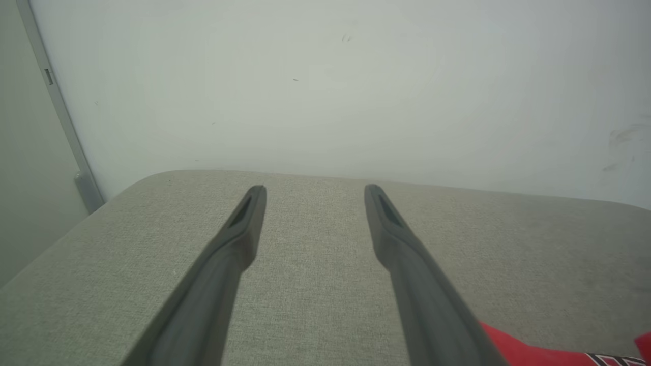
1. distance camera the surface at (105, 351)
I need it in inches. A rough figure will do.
8
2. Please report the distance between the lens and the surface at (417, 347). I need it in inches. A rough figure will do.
2
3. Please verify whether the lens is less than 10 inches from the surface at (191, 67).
no
